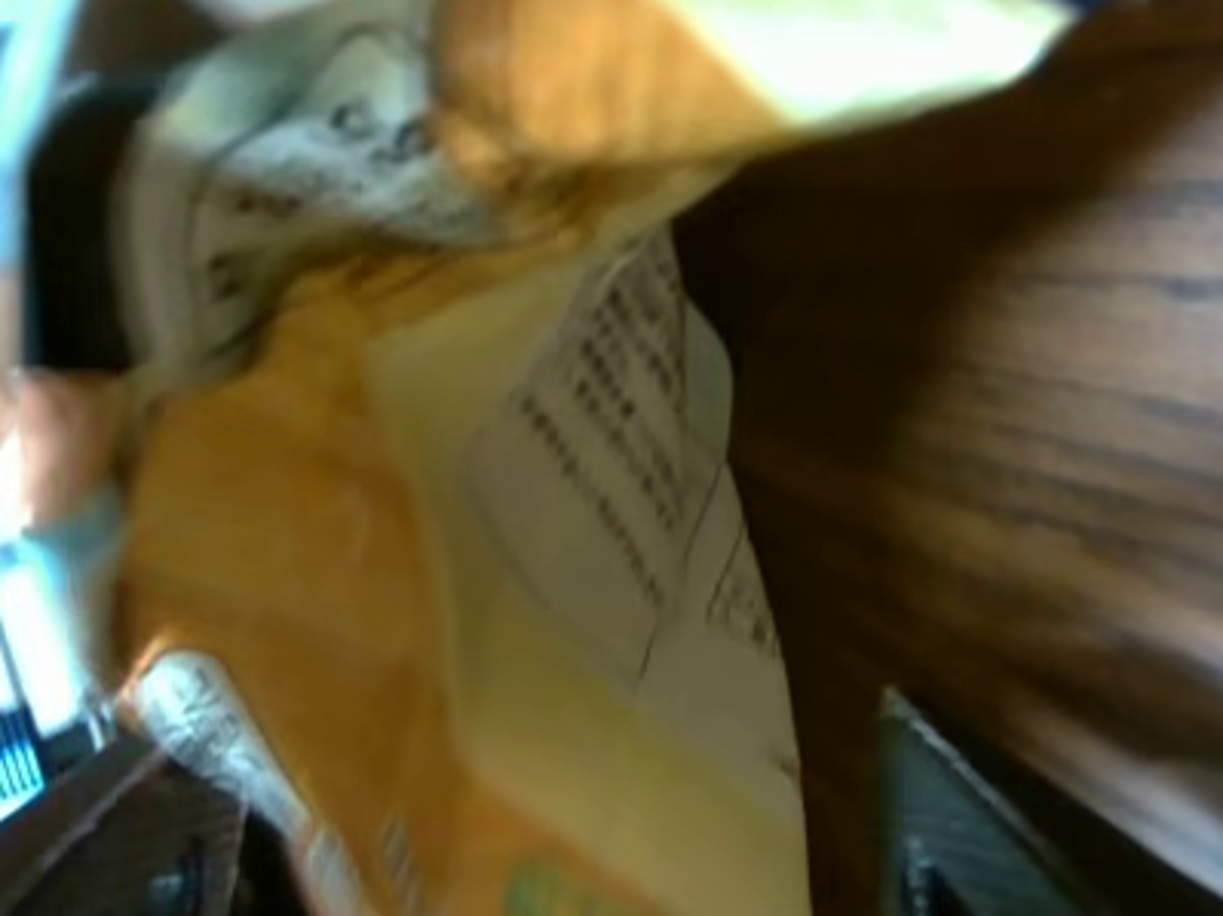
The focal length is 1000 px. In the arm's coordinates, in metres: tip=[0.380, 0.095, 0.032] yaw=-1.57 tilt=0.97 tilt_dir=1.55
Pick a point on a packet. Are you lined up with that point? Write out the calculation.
Packet: pixel (412, 500)
Spot straight below the gripper: (716, 655)
Error right in the image: about -0.002 m
Error up in the image: about 0.029 m
Image right, in the arm's axes = (cos(yaw), sin(yaw)) = (cos(-1.57), sin(-1.57)) = (0.001, -1.000)
Image up, in the arm's axes = (-sin(yaw), cos(yaw)) = (1.000, 0.001)
Move = error right * image right + error up * image up = -0.002 * (0.001, -1.000) + 0.029 * (1.000, 0.001) = (0.029, 0.002) m
Target = tip + move = (0.380, 0.095) + (0.029, 0.002) = (0.409, 0.097) m
Length of the move = sqrt(0.029^2 + 0.002^2) = 0.029 m
Lined up (within 0.02 m)? 0.029 >= 0.02, so no
